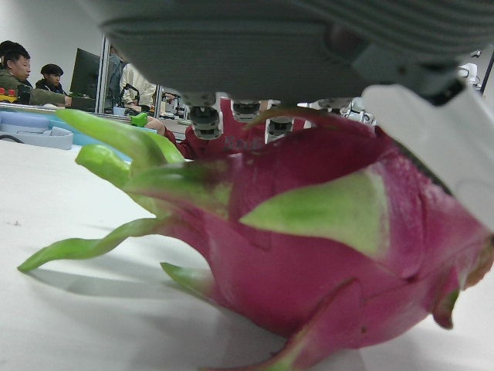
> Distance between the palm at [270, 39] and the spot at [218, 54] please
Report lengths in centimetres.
1.4 cm
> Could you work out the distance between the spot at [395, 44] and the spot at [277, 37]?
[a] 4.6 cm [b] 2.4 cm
[b]
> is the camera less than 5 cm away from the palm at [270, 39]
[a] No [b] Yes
[a]
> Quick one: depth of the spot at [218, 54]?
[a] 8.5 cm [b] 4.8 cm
[a]
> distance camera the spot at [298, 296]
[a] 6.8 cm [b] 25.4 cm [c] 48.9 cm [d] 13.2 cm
[d]
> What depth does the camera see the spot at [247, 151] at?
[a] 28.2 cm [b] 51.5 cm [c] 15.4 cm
[c]
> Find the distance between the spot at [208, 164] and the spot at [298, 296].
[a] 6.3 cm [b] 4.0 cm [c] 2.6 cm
[a]
